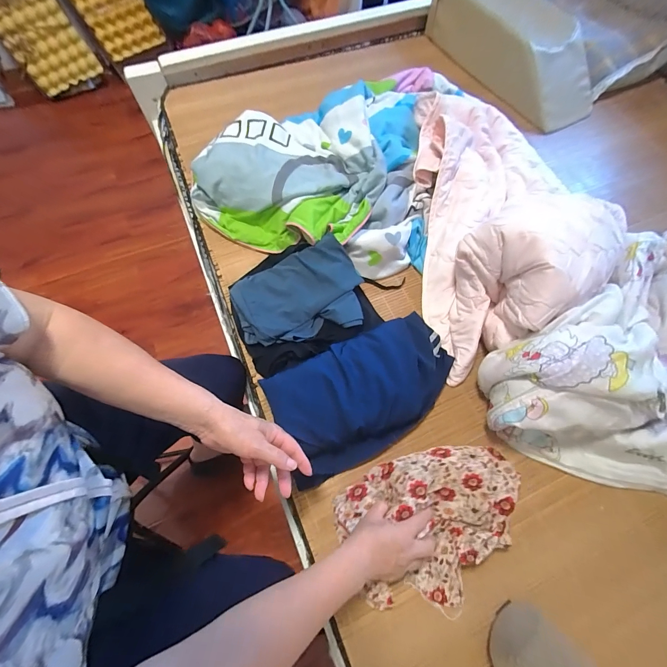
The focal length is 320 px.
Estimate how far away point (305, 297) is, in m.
0.620
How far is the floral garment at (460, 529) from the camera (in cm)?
49.2
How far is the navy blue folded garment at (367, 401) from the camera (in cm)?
56.9
